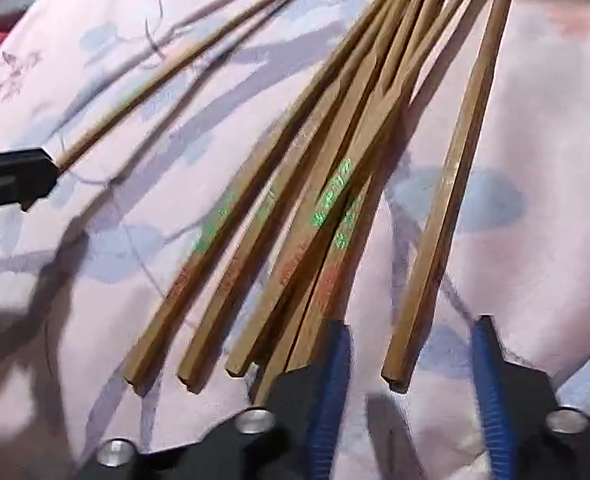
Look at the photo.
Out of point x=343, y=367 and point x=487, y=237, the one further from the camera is point x=487, y=237.
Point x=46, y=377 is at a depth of 18 cm.
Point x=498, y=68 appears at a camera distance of 17 cm.
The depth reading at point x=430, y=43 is 18 cm.
